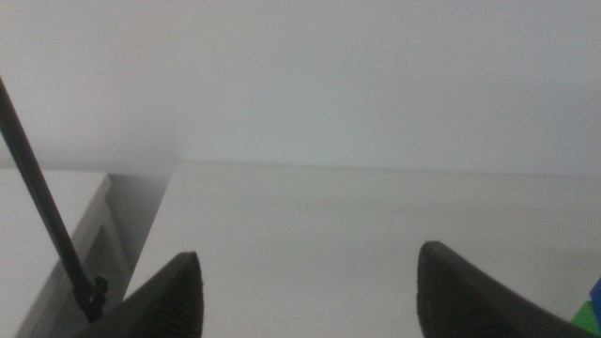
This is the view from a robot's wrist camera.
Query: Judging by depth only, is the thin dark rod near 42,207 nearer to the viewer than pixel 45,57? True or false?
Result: True.
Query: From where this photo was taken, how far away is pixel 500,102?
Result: Roughly 626 millimetres from the viewpoint.
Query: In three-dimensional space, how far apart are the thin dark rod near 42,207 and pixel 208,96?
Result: 270 millimetres
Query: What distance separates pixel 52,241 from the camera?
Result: 518 millimetres, roughly.
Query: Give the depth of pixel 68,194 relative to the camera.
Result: Estimated at 653 millimetres.
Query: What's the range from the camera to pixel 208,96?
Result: The depth is 644 millimetres.
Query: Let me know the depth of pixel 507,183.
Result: Around 685 millimetres.
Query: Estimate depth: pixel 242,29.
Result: It's roughly 577 millimetres from the lens.
